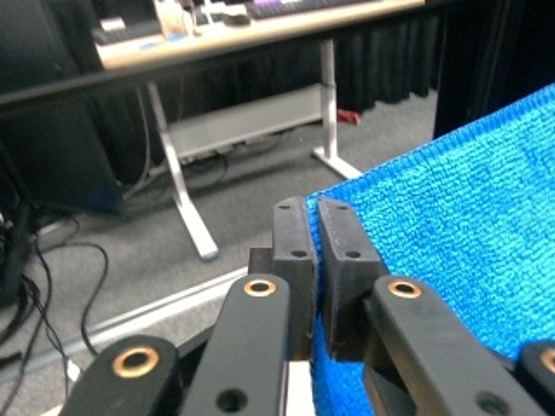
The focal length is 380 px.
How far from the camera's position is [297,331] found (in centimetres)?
8.5

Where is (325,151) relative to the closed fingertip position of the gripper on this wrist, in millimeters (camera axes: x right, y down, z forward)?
(222, -281, 1719)

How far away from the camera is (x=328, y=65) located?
1.594 meters

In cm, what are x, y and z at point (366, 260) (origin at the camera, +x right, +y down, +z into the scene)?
(1.9, 1.1, 7.8)

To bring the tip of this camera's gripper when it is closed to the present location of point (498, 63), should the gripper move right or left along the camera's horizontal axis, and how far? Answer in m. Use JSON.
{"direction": "right", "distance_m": 0.704}

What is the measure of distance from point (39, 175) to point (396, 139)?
1.706m

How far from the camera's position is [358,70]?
217.9cm

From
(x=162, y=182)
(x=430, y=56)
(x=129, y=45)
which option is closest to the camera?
(x=129, y=45)

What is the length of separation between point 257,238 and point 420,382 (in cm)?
141.7

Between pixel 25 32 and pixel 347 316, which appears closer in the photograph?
pixel 347 316

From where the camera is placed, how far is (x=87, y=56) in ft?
5.031

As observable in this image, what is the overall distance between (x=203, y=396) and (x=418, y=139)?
2126 millimetres

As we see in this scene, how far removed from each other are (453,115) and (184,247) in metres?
1.112

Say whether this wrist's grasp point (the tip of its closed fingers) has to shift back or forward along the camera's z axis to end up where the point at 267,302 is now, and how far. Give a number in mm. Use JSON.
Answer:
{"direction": "back", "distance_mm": 47}

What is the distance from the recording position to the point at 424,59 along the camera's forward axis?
2348mm

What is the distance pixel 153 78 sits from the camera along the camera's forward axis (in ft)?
2.699

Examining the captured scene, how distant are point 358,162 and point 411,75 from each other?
3.085 feet

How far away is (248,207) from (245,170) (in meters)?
0.307

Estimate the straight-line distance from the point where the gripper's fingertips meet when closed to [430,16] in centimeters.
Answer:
117.5

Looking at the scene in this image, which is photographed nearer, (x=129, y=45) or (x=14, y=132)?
(x=129, y=45)

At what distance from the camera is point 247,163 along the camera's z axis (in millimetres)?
1937

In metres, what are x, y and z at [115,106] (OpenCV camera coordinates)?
(-0.717, -0.449, 1.650)

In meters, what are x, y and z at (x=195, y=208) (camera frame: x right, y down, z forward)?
(-0.352, 0.003, 1.606)

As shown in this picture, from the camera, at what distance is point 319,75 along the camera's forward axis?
6.955 feet

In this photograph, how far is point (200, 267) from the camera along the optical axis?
1360 mm

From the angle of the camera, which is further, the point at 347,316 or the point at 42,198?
the point at 42,198

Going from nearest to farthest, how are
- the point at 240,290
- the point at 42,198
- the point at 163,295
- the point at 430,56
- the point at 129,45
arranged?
the point at 240,290 < the point at 129,45 < the point at 163,295 < the point at 42,198 < the point at 430,56
